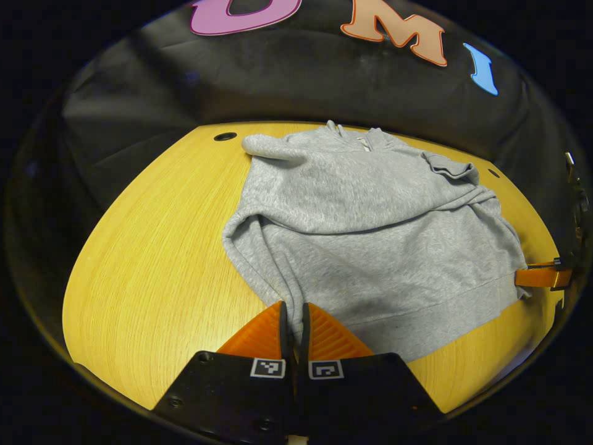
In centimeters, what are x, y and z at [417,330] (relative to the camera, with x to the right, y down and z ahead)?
(9.4, 9.6, 11.0)

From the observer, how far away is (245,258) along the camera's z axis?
0.532ft

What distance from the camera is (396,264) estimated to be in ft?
0.519

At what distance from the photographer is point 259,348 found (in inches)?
3.05

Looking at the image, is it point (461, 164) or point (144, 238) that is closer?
point (144, 238)

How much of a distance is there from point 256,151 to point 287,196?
0.353 feet

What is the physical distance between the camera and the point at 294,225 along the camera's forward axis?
0.180 meters

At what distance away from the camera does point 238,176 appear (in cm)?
26.6

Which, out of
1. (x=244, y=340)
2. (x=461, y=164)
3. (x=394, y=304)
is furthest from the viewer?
(x=461, y=164)

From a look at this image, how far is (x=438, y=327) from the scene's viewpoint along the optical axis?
10.9 cm

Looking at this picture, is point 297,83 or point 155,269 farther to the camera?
point 297,83

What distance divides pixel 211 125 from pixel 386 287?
1.876 ft

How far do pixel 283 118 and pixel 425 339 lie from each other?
0.547m

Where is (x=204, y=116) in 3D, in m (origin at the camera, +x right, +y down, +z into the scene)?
(-0.251, -0.328, 0.423)

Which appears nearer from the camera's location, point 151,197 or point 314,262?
point 314,262

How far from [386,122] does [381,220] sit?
0.445m

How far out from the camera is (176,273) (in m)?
0.156

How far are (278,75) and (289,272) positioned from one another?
467 millimetres

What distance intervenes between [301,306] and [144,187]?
1.022ft

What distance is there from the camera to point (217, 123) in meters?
0.450

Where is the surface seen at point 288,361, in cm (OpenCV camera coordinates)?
(-0.4, 7.0, 6.7)

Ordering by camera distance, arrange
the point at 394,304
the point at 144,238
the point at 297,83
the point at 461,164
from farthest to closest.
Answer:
the point at 297,83 > the point at 461,164 > the point at 144,238 > the point at 394,304

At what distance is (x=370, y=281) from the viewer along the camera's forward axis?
0.473 ft
